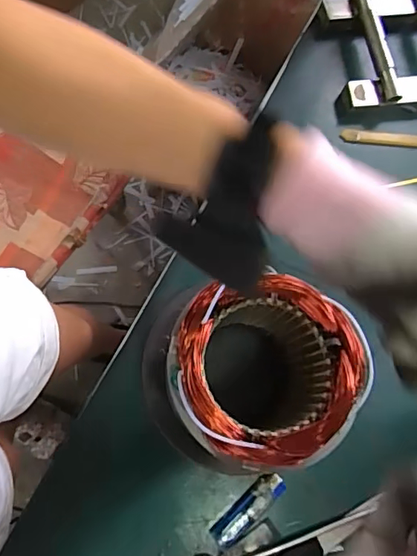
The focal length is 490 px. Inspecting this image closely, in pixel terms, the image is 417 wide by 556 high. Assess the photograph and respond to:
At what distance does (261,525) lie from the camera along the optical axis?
514 millimetres

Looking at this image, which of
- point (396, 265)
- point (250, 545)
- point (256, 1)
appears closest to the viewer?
point (396, 265)

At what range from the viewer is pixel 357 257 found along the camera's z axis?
0.823 ft

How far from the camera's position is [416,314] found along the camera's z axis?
0.249 metres

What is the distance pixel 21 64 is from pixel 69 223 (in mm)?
571

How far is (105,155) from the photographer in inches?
10.82

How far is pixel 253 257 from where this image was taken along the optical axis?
0.281m

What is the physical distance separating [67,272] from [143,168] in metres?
1.040

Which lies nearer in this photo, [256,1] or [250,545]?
[250,545]

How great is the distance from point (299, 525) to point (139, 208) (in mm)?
961

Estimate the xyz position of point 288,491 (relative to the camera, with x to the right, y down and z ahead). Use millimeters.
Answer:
(78, 212, 529)

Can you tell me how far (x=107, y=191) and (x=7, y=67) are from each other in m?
0.596

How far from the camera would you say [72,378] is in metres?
1.212

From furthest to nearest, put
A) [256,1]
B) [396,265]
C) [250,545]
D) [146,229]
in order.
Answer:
[146,229], [256,1], [250,545], [396,265]

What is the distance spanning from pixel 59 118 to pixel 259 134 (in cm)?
11.0

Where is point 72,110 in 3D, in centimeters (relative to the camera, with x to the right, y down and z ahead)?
(-7.5, -9.3, 25.3)

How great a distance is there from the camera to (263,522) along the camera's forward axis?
0.515 meters

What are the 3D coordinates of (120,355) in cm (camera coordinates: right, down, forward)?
(-9.8, 8.3, 54.2)

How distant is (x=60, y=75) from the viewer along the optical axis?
0.242 m

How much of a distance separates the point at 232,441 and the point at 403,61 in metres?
0.584

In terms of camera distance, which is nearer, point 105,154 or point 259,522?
point 105,154

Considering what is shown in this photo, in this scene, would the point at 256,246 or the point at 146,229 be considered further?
the point at 146,229

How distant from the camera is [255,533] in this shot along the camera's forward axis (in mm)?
511
